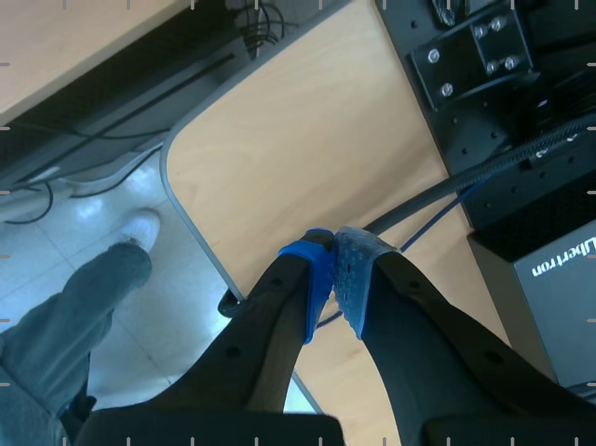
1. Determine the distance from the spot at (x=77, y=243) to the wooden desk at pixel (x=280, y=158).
~36.8 inches
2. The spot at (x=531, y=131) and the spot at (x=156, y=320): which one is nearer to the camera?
The spot at (x=531, y=131)
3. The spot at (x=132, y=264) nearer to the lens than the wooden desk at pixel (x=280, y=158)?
No
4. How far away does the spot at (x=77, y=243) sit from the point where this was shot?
~40.6 inches
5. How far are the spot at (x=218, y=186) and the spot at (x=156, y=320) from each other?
~36.3 inches
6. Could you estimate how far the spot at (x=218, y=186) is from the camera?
~13.3 inches
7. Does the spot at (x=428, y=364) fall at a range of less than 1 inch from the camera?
No
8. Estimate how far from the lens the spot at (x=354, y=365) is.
~16.0 inches
